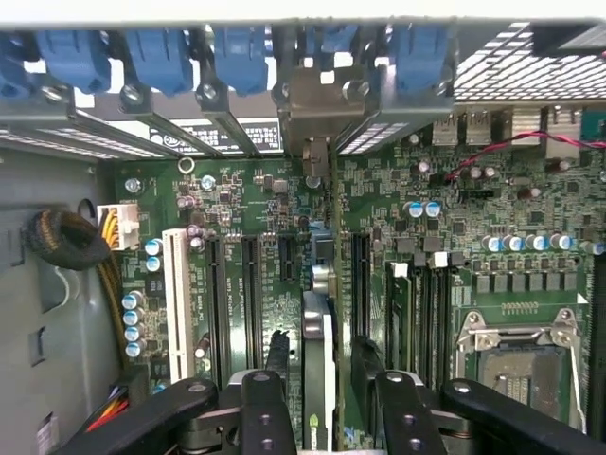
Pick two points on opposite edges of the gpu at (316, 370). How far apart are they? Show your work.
Actual span ≈ 1.2 cm
Endpoints: (302, 371), (335, 370)
Span in pixels = √((335 − 302)² + (371 − 370)²) = 33 px
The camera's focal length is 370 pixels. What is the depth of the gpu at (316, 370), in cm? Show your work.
Depth = focal length × actual span ÷ span in pixels = 370 × 1.2 ÷ 33 = 13.5 cm
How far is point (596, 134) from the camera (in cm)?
20.7
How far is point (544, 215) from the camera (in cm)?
21.5
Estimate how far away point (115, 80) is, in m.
0.094
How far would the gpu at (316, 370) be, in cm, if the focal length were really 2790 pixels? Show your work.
Depth = focal length × actual span ÷ span in pixels = 2790 × 1.2 ÷ 33 = 101.5 cm
